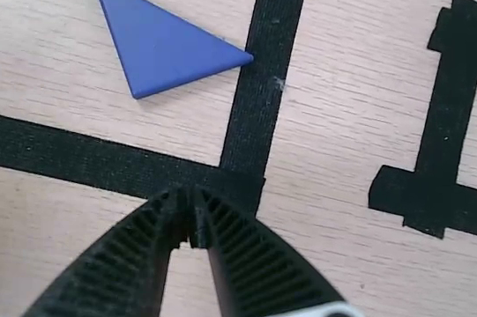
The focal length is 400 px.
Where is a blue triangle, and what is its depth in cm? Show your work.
Position in the image: (163, 49)
Opposite edges: (132, 95), (174, 14)
Span in the image = sqrt((174 - 132)**2 + (95 - 14)**2) = 91 px
True span ~ 3.3 cm
Distance = focal length * true span / span in the image = 400 * 3.3 / 91 = 14.5 cm
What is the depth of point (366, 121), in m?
0.16
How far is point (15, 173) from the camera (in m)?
0.15
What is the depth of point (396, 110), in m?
0.16
